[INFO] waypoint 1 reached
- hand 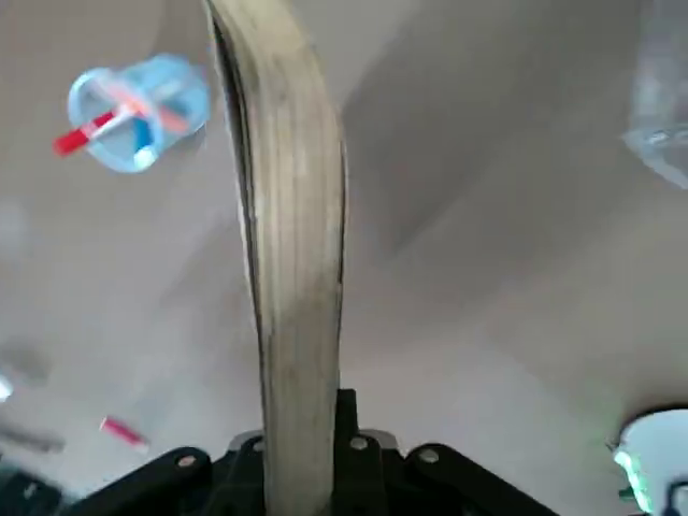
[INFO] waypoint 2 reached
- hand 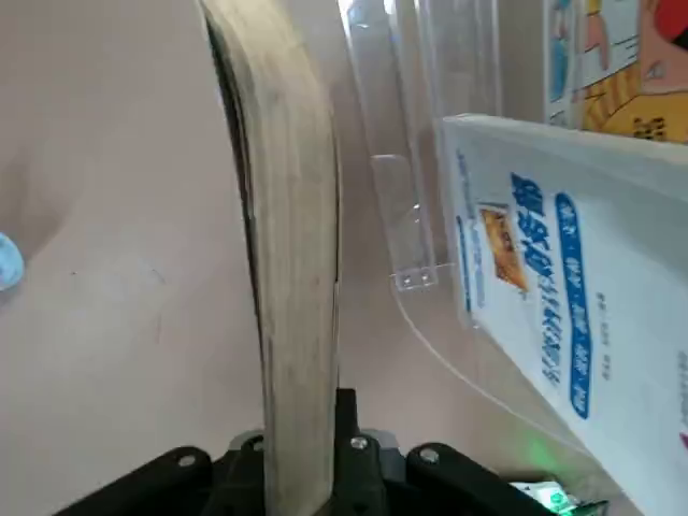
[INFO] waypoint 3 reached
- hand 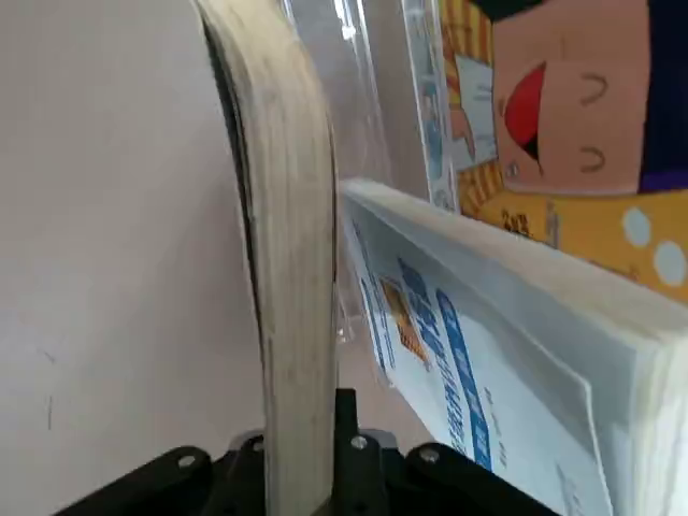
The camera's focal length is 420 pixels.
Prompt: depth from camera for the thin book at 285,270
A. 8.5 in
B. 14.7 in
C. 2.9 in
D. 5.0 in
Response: C

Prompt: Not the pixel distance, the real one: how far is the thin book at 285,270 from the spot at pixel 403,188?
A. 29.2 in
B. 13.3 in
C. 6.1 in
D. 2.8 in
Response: B

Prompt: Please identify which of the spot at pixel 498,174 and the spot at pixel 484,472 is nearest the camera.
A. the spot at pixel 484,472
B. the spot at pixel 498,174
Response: A

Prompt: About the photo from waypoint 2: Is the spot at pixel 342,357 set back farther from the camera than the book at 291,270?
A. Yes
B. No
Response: A

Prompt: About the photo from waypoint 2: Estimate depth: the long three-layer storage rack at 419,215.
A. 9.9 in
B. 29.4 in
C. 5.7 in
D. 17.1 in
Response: D

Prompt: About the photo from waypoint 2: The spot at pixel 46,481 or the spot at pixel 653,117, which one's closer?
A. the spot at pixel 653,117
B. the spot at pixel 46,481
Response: A

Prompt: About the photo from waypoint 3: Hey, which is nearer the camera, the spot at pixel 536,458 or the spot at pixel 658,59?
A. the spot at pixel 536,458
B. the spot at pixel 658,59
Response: B

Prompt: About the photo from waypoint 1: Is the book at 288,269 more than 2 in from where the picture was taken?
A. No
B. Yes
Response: B

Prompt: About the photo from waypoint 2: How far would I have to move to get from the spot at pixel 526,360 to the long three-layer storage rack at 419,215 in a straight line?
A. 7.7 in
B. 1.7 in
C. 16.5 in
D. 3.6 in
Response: A

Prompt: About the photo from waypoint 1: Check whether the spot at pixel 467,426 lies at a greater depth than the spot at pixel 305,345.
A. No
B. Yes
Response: B

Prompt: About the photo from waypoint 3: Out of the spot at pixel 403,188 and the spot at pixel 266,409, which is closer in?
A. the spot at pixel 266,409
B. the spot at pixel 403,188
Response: A

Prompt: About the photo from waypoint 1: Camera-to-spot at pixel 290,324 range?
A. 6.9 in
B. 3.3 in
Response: B

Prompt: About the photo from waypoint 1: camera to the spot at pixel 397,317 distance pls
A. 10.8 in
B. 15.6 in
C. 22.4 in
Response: C

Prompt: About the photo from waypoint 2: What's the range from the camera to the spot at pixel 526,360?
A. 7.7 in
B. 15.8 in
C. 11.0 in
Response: C

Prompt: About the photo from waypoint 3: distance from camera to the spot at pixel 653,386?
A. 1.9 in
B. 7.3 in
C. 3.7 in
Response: C

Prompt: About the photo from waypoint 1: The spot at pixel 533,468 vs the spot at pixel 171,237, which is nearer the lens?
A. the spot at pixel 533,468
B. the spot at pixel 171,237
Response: B

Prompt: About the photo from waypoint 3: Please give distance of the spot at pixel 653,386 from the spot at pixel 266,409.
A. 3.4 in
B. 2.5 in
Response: A

